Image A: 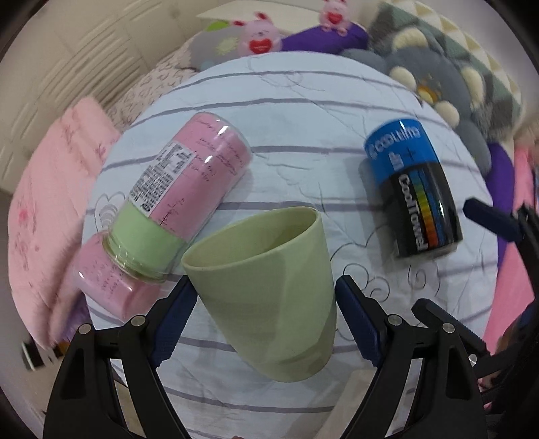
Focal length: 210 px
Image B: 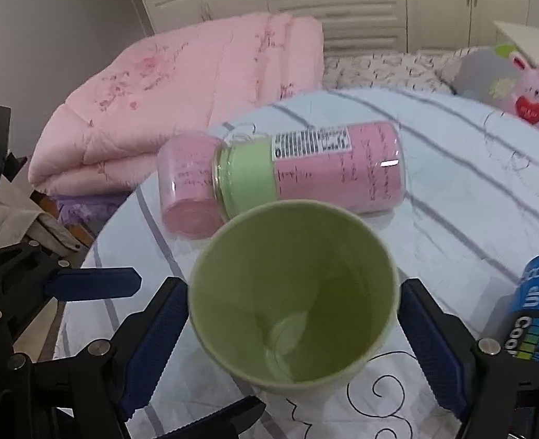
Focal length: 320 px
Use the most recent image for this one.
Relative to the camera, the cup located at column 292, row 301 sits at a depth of 0.180 m.
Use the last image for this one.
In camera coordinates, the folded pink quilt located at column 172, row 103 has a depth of 0.792 m.
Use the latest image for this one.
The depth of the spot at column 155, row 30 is 1.755 m.
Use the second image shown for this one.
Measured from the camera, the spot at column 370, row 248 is 0.128 m away.
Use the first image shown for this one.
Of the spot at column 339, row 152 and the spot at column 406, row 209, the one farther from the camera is the spot at column 339, row 152.
